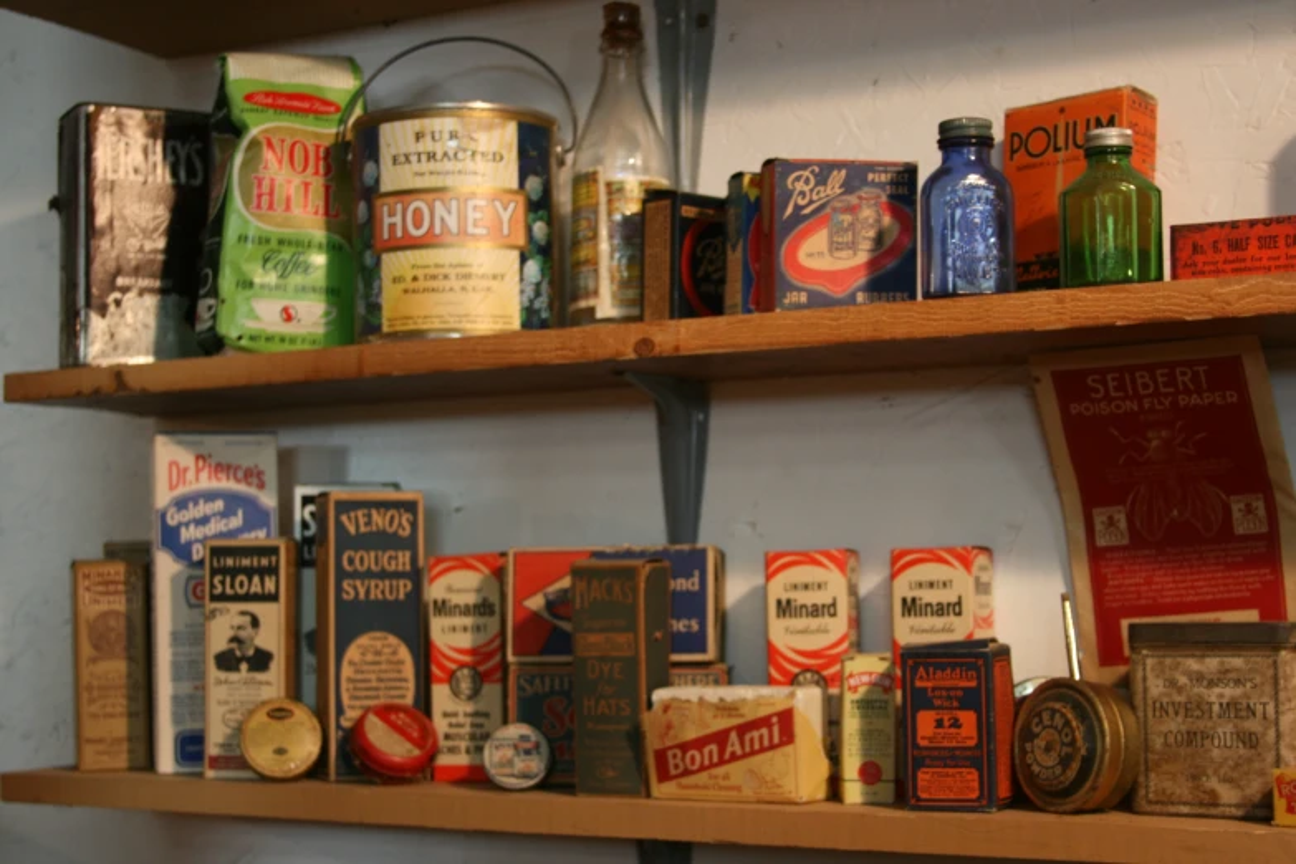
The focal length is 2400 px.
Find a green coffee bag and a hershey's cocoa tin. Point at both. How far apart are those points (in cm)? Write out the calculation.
Green coffee bag: at (280, 207), depth ≈ 166.2 cm
Hershey's cocoa tin: at (128, 232), depth ≈ 169.8 cm
Difference in the image plane ≈ 11.4 cm
Depth difference = 169.8 − 166.2 = 3.6 cm
Straight-line distance = √(difference in the image plane² + depth difference²) = √(11.4² + 3.6²) = 12.0 cm
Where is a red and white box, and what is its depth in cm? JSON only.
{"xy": [465, 659], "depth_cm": 162.2}
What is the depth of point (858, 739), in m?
1.476
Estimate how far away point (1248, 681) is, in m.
1.396
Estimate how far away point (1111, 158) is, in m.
1.424
